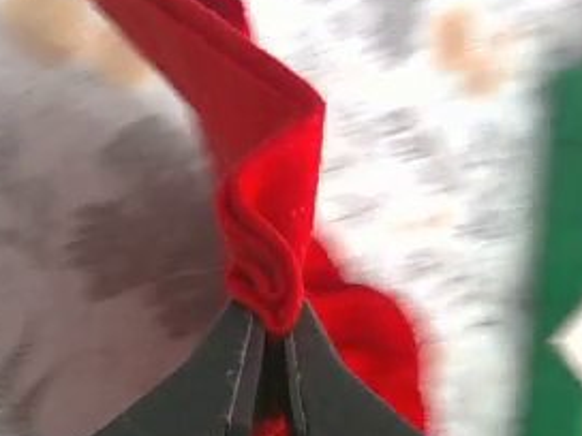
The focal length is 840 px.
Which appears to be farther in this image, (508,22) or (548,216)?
(548,216)

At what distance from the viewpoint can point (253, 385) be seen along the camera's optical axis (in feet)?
0.331

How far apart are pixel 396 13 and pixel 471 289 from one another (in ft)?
0.697

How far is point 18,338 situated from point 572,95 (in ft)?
1.427

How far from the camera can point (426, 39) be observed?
0.538 m

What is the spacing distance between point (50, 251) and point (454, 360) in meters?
0.338

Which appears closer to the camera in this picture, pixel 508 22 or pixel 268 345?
pixel 268 345

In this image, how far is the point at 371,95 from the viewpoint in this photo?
50.7 centimetres

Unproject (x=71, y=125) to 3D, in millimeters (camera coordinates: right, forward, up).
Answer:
(-97, 370, 41)

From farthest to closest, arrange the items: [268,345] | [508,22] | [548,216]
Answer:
[548,216]
[508,22]
[268,345]

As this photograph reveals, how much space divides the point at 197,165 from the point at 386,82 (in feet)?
0.498

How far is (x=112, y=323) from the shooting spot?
1.305 feet

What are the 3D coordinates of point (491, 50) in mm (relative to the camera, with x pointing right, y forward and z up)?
(140, 589, 118)

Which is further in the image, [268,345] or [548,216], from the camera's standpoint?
[548,216]

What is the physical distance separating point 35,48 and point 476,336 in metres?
0.397

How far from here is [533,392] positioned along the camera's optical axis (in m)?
0.656

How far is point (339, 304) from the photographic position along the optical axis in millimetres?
478

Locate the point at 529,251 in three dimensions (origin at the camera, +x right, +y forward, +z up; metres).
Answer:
(0.187, 0.660, -0.026)

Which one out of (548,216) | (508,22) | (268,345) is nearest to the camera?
(268,345)

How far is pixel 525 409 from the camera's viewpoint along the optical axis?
663 mm

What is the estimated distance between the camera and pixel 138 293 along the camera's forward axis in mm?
406

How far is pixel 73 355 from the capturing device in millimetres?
385

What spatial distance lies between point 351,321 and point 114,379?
148 millimetres
